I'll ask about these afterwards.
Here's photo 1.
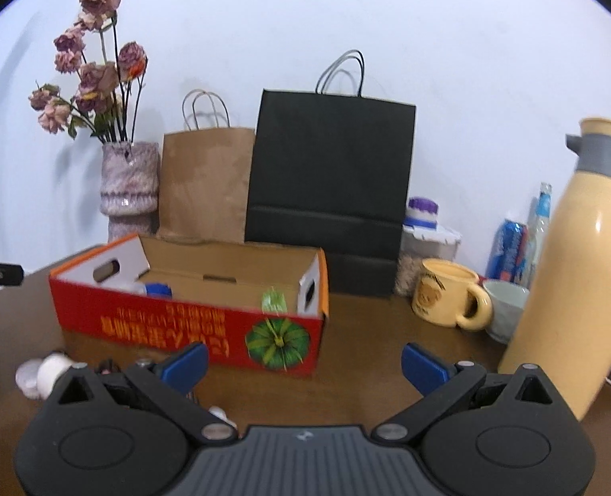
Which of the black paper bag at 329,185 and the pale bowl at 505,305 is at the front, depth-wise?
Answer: pale bowl
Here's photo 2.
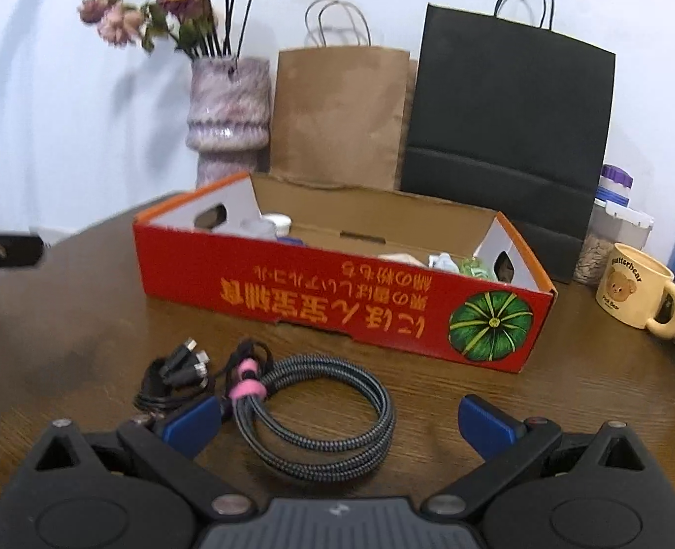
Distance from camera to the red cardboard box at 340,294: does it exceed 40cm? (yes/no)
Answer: no
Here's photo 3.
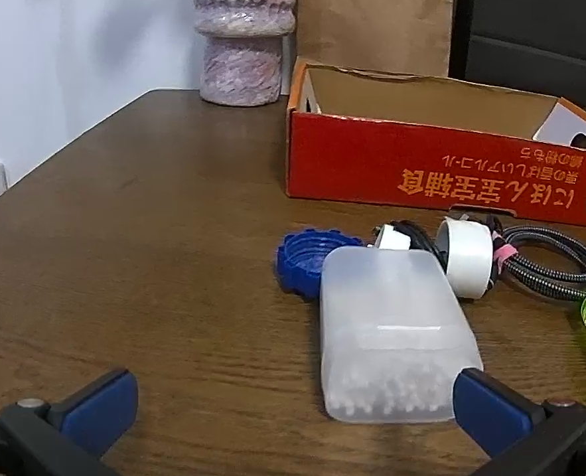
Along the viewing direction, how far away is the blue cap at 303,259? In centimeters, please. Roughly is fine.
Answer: 28
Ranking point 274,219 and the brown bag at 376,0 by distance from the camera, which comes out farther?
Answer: brown bag at 376,0
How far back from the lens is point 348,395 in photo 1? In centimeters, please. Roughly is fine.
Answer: 25
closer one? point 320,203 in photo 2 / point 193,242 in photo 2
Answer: point 193,242 in photo 2
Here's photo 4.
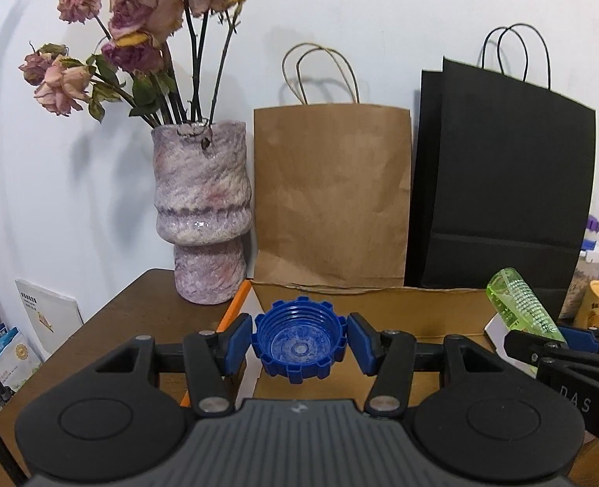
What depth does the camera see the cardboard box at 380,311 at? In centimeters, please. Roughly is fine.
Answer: 32
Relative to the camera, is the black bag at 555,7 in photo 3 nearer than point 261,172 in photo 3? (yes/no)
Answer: no
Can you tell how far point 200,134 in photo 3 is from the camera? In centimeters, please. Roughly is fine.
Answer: 53
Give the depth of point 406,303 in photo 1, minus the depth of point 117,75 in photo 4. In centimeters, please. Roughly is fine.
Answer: 15
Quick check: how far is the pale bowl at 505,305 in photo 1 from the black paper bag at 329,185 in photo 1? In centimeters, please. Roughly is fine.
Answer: 32
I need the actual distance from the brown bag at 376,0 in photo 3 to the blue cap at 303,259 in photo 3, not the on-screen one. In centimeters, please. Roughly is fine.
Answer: 46
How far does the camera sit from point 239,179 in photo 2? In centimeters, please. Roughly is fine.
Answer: 45
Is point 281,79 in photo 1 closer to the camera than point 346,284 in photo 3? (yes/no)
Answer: no
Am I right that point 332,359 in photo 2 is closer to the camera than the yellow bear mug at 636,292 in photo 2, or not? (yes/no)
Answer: yes
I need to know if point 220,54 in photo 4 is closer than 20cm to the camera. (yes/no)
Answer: no
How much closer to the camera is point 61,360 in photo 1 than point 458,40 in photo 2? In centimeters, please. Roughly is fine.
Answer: 20
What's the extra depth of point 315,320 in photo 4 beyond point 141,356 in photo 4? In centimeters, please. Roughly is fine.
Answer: 8
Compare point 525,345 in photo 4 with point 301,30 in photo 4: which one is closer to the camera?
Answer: point 525,345 in photo 4
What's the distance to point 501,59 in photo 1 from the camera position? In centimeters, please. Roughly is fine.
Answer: 46
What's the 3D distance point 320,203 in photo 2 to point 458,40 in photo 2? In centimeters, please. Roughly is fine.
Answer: 28
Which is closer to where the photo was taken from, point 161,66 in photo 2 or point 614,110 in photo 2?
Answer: point 614,110 in photo 2
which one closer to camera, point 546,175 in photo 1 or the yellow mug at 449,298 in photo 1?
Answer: yellow mug at 449,298 in photo 1
